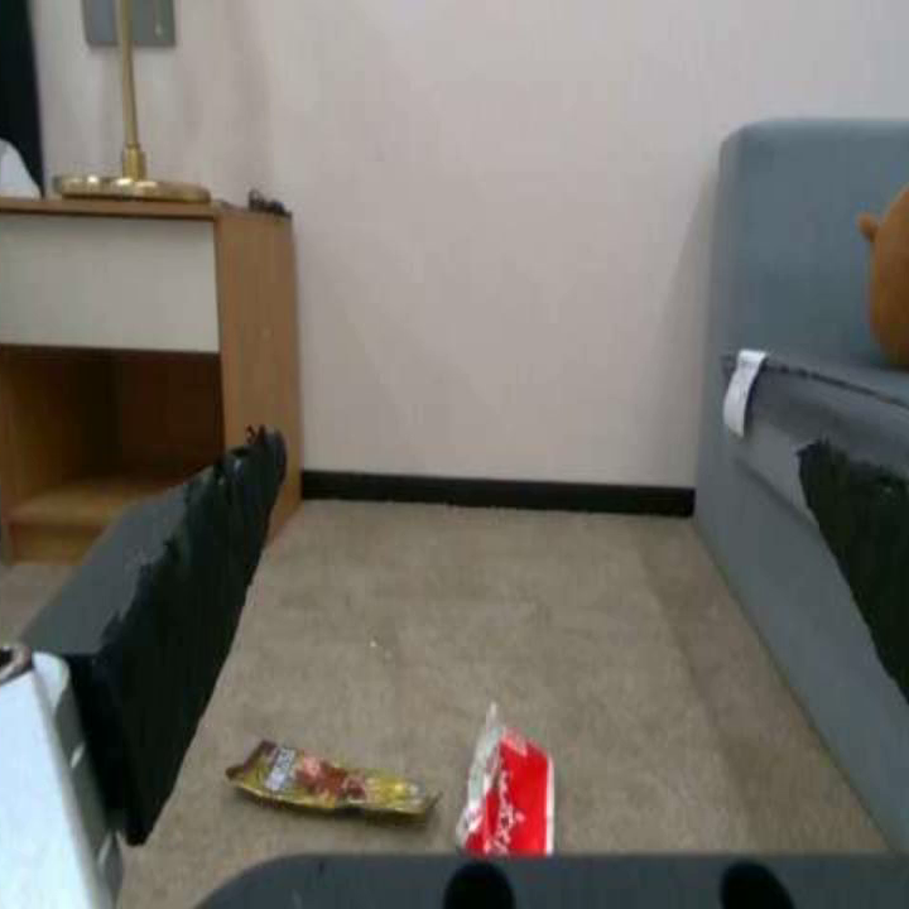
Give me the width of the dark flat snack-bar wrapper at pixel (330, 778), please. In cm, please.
about 4.7cm
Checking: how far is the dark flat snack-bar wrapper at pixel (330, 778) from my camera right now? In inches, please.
about 24.6in
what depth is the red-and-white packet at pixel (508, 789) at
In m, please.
about 0.599m
